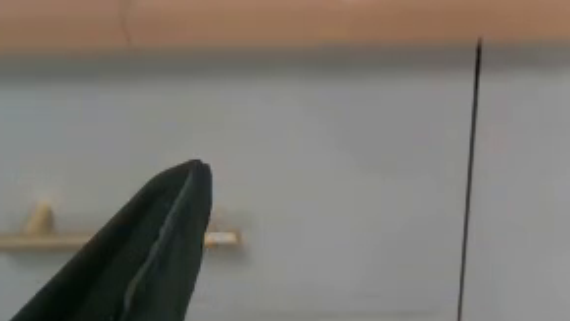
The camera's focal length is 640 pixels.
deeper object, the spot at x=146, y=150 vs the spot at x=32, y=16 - the spot at x=146, y=150
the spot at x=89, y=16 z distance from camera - 0.322m
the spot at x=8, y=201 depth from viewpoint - 0.438m
